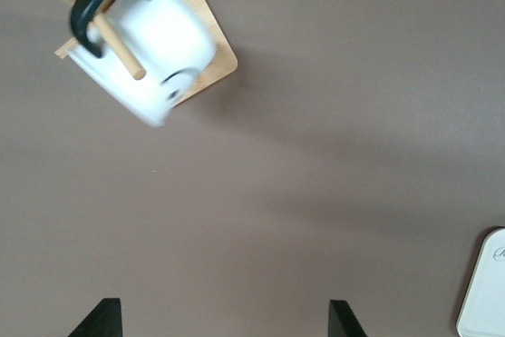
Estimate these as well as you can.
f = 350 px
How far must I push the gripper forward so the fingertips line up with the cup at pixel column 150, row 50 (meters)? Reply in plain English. Along the gripper's pointing direction, the cup at pixel column 150, row 50 lies ahead of the fingertips by 0.118 meters.
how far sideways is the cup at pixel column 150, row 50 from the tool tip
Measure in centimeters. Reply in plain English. The horizontal offset in the image from the tool tip to the cup at pixel column 150, row 50 is 6.5 centimeters to the left.
